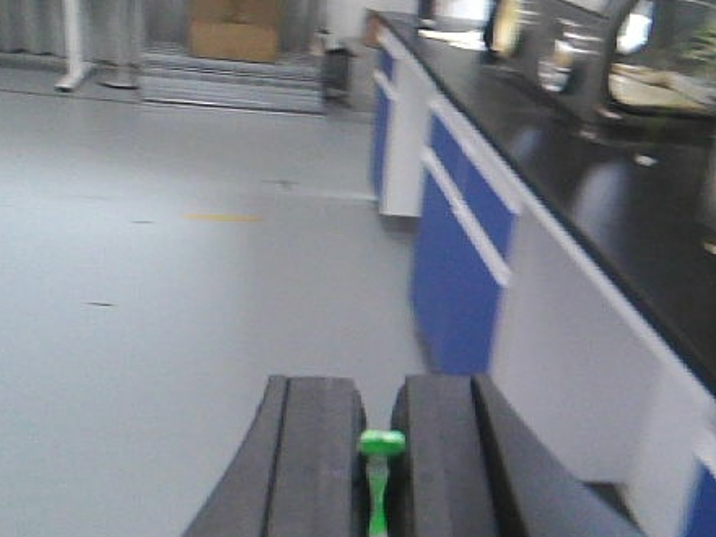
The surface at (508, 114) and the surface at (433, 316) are 0.59 m apart.
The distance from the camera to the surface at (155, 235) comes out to 2.70 m.
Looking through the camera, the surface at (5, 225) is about 2.67 m away.
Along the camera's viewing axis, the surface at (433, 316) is 2.02 m out.
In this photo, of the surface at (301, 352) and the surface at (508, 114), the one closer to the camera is the surface at (508, 114).
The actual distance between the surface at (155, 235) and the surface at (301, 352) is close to 0.86 m.
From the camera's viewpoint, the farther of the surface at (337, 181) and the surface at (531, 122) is the surface at (337, 181).
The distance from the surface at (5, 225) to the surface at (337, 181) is 1.31 m.
